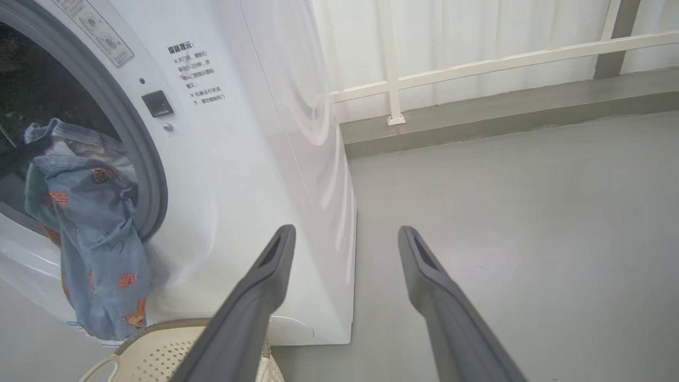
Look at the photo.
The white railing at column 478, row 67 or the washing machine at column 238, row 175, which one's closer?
The washing machine.
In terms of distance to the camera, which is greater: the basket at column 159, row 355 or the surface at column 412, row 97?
The surface at column 412, row 97.
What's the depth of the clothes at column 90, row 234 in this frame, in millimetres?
327 millimetres.
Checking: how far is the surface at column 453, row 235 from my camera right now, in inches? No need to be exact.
26 inches.
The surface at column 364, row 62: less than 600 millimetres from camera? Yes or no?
No.
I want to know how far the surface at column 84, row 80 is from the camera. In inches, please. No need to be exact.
9 inches.
